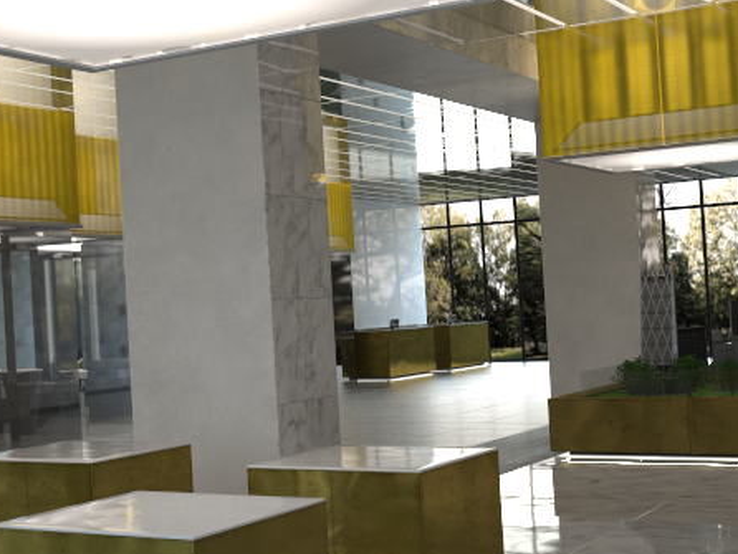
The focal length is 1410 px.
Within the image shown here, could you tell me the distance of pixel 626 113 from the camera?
67.0 feet

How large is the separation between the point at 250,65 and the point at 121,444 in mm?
3910

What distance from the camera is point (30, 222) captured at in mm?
22914

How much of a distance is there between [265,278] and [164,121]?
1.91m

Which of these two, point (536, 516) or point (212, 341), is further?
point (536, 516)

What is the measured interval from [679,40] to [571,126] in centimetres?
168

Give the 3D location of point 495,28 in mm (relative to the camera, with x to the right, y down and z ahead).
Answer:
(1596, -3314, 20104)

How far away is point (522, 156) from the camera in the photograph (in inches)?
1525

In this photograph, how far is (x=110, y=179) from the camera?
28118mm

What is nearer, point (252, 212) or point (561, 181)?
point (252, 212)

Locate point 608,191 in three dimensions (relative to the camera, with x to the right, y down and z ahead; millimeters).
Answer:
(3940, -1480, 26527)

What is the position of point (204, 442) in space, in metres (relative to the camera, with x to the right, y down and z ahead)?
(-1.59, 1.62, 13.91)

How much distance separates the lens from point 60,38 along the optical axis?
9.30 metres

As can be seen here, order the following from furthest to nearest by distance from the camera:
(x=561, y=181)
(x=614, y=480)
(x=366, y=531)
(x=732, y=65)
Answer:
1. (x=561, y=181)
2. (x=732, y=65)
3. (x=614, y=480)
4. (x=366, y=531)

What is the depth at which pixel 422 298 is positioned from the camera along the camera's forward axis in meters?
54.7

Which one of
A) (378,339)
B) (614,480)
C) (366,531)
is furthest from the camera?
(378,339)

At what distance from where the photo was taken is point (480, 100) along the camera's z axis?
23236 mm

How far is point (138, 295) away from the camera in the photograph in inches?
559

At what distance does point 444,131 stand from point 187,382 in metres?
18.6

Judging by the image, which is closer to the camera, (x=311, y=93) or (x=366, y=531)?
(x=366, y=531)

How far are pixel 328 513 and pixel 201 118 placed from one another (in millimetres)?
5192

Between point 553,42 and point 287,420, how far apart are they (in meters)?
8.94

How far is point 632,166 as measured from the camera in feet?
75.4
